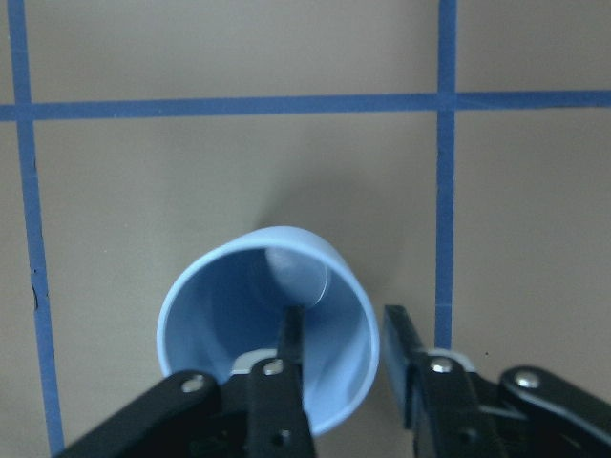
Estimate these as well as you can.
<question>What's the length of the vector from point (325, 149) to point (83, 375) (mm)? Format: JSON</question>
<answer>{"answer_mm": 200}</answer>
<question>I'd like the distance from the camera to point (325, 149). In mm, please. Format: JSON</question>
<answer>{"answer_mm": 251}</answer>
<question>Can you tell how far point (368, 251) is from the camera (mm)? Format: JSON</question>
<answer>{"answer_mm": 257}</answer>
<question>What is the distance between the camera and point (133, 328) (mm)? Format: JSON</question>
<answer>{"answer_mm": 268}</answer>
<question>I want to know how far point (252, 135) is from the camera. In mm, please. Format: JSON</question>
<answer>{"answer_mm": 252}</answer>
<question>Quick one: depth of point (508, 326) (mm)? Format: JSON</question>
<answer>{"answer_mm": 261}</answer>
